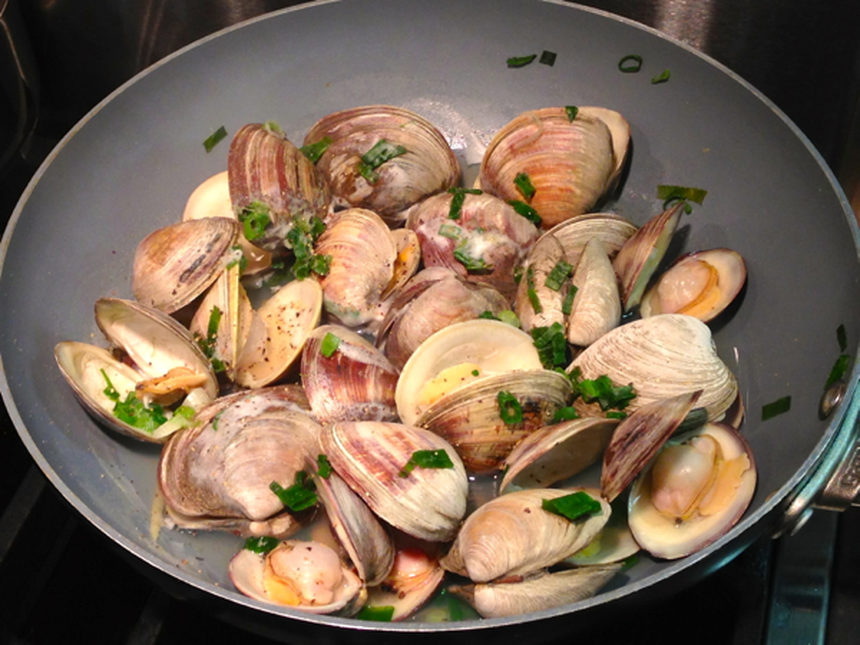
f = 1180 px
From this photo, how wide is the chopped green onion at <572, 505>? A rough figure will do.

My estimate is 0.01 m.

Can you estimate how long the chopped green onion at <572, 505> is? A rough figure will do.

Probably 0.02 m.

I'm wondering how far the clam at <661, 363> is from the chopped green onion at <572, 505>. A rough figure will do.

Just about 0.07 m.

